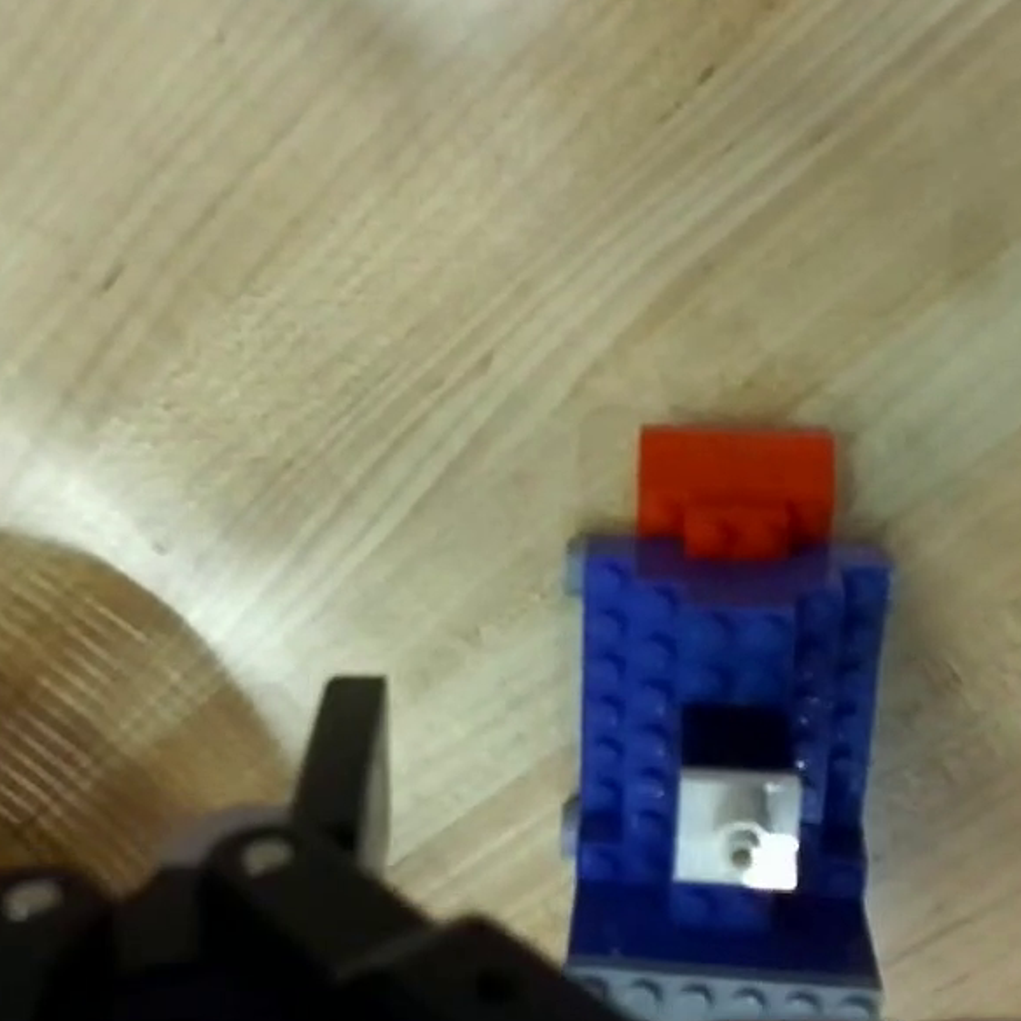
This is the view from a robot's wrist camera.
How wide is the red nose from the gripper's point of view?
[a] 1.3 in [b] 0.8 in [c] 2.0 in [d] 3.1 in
a
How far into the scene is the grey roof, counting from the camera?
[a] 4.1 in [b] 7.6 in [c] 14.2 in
b
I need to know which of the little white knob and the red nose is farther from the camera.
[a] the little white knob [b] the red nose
b
